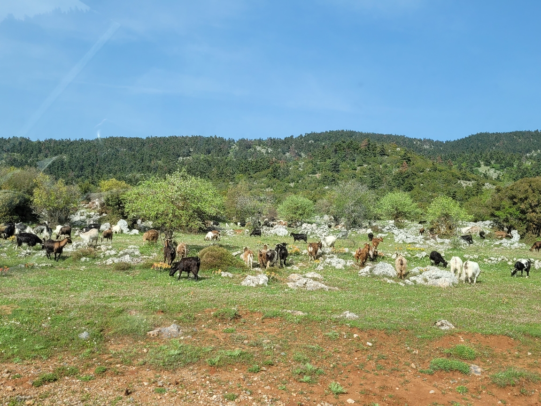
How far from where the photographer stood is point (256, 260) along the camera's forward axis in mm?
25469

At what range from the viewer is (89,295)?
15219mm

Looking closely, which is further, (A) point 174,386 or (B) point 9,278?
(B) point 9,278

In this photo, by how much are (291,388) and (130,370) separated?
14.5 ft

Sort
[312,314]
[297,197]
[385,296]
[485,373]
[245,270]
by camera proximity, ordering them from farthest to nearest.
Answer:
[297,197] → [245,270] → [385,296] → [312,314] → [485,373]

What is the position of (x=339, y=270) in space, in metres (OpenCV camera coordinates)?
(4.66, 4.59, 23.67)

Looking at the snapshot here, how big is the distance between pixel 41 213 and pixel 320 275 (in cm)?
4347

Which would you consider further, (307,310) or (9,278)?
(9,278)

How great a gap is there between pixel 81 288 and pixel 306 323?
426 inches

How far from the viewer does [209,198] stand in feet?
99.1

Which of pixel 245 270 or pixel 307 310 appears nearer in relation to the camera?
pixel 307 310

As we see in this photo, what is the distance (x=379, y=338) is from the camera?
11984mm

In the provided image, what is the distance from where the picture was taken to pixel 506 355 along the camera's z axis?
11078mm

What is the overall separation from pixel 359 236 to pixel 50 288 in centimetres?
4074

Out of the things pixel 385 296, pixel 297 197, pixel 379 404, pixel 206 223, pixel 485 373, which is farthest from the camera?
pixel 297 197

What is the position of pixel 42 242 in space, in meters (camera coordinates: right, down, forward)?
(-17.35, 2.98, 26.61)

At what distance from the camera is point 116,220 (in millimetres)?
50312

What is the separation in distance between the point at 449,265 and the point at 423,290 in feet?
28.3

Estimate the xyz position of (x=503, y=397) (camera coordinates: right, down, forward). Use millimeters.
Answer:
(5942, 4959, 8930)

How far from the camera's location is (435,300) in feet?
56.1

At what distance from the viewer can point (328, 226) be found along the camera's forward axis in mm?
62781

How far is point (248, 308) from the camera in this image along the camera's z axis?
14156 millimetres

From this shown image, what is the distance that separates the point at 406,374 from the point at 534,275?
19.6m
